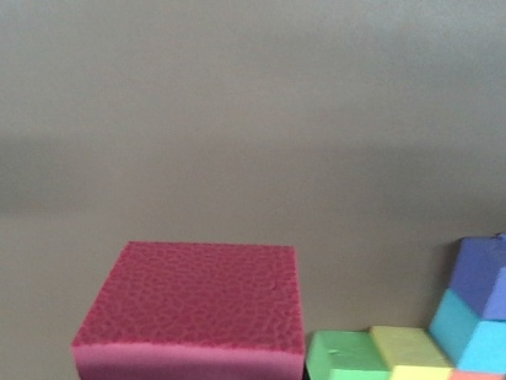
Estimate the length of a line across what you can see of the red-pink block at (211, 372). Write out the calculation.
Real size ≈ 5.7 cm
Edge pixels: (79, 372), (301, 372)
Apparent size = 301 - 79 = 222 px
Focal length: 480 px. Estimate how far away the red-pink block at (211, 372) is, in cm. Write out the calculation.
Distance from the camera = focal length * real size / apparent size = 480 * 5.7 / 222 = 12.3 cm
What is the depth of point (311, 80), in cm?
40.2
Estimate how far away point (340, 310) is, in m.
0.499
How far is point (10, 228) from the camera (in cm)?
42.4
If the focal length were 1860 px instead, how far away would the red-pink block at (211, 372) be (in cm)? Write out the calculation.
Distance from the camera = focal length * real size / apparent size = 1860 * 5.7 / 222 = 47.8 cm
